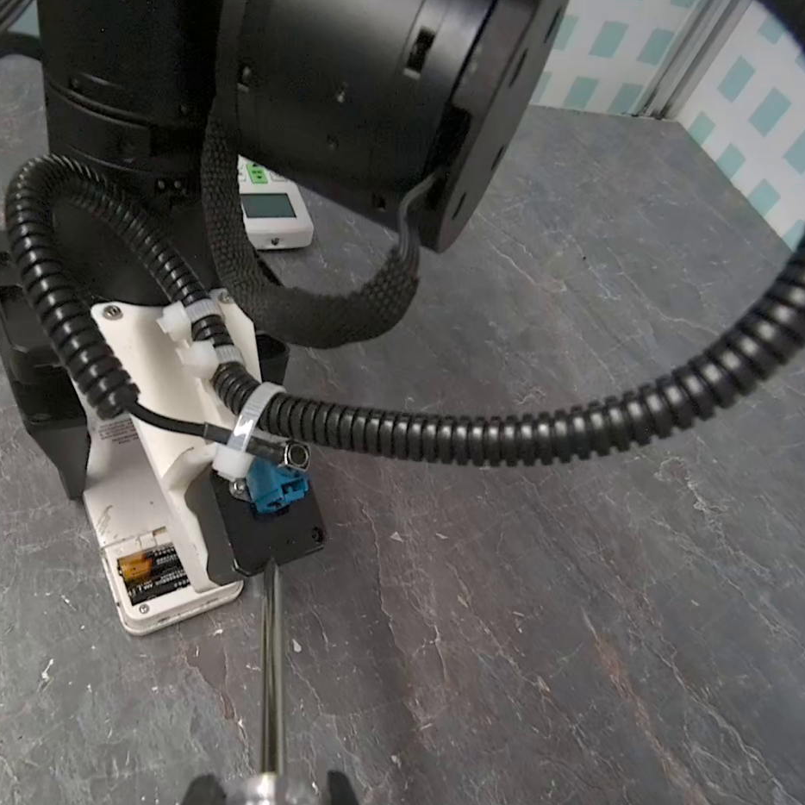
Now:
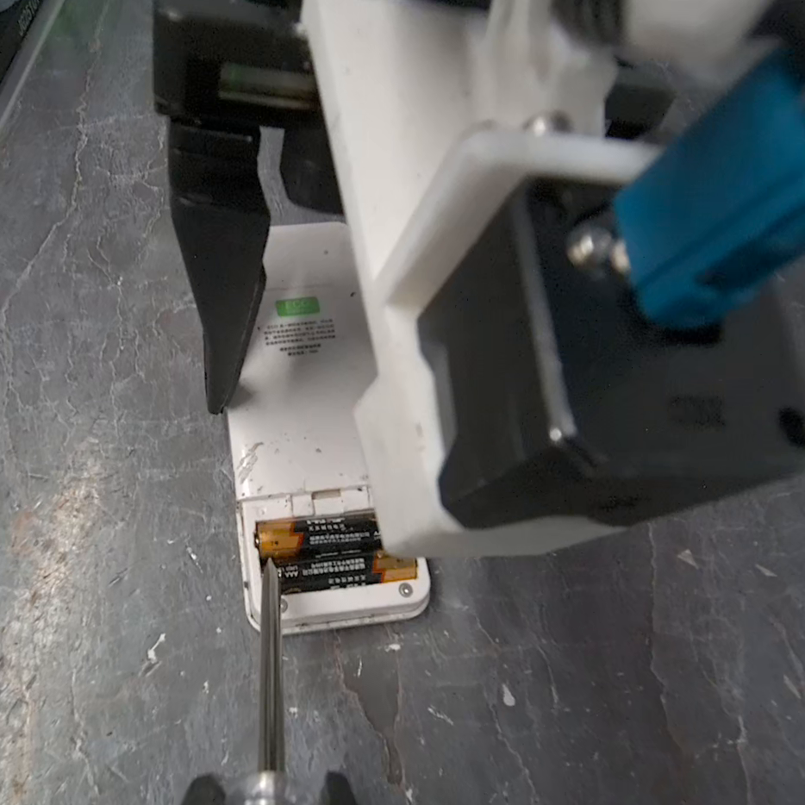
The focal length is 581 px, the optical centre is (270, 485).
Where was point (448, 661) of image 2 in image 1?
[255, 632]
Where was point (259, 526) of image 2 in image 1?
[119, 561]
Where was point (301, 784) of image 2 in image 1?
[166, 735]
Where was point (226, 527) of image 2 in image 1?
[88, 575]
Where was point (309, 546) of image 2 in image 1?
[157, 566]
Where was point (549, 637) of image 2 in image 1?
[318, 603]
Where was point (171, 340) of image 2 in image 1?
[28, 449]
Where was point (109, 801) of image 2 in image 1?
[26, 784]
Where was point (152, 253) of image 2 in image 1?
[3, 387]
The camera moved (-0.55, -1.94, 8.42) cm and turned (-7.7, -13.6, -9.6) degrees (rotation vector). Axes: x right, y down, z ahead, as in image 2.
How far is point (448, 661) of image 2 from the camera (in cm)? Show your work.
In image 1: (255, 632)
Lens distortion: small, but non-square pixels can throw off triangulation
Depth ≈ 17.1 cm
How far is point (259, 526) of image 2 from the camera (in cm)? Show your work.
In image 1: (119, 561)
Lens distortion: small
Without the rotation = (119, 561) rotated by (7.7, 13.6, 9.6) degrees = (257, 467)
Parallax in y = 467 − 526 = -59 px
Pixels from centre = 467 − 485 = -18 px
Depth = (focal length × move down − pixels from centre × move ahead) / parallax = (581 × (-1.94) − (-18) × 8.42) / (-59) = (-1127.14 − (-151.56)) / (-59) = -975.58 / (-59) = 16.5 cm
